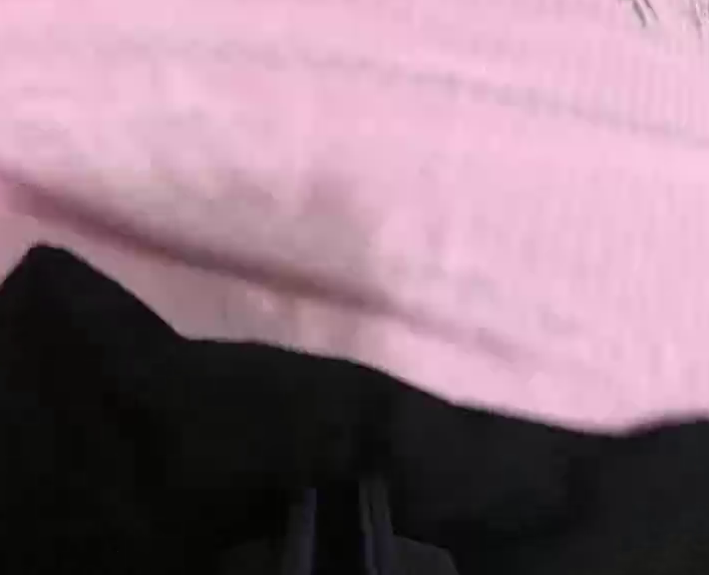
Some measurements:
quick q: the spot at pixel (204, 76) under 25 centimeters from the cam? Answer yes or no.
Yes.
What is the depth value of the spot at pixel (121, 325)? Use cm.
11.8 centimeters.
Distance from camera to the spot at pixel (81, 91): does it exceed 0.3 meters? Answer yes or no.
No.
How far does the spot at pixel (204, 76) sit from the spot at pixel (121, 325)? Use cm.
About 8.0 centimeters, straight-line.
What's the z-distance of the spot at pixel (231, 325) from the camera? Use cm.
Estimated at 13.8 centimeters.
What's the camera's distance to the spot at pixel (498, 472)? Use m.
Depth: 0.138 meters.
